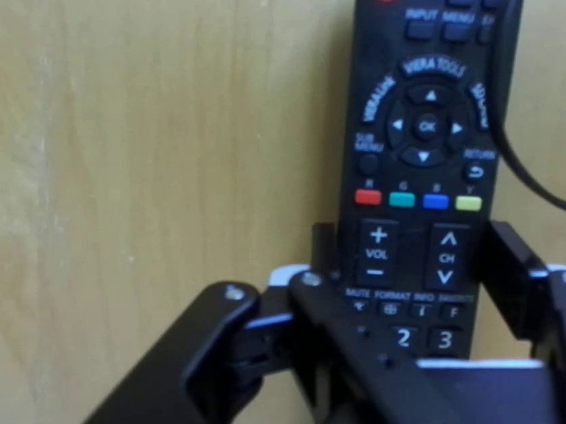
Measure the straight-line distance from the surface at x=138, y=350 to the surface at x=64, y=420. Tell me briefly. Just about 45 mm.
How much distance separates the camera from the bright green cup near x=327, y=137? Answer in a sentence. I can't spot any bright green cup.
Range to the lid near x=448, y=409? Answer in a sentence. The camera can't see the lid from here.
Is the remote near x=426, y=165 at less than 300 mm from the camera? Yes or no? Yes.
